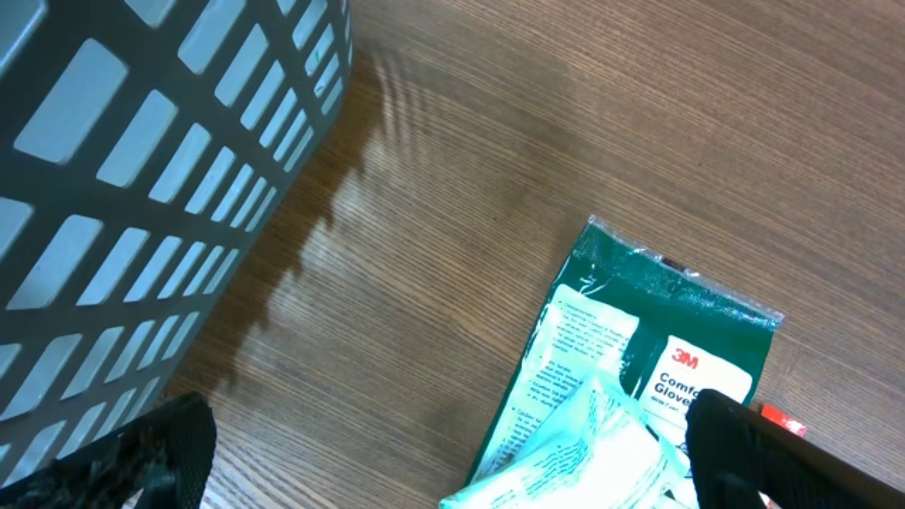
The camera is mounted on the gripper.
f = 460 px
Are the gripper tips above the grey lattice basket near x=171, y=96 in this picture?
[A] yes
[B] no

[B] no

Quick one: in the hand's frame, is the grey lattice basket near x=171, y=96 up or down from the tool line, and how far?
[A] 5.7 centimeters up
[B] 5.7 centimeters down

[A] 5.7 centimeters up

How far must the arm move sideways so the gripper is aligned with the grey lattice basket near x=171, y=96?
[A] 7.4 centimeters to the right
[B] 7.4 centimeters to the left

[B] 7.4 centimeters to the left

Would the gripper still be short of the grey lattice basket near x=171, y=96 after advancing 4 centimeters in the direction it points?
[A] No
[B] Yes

[B] Yes

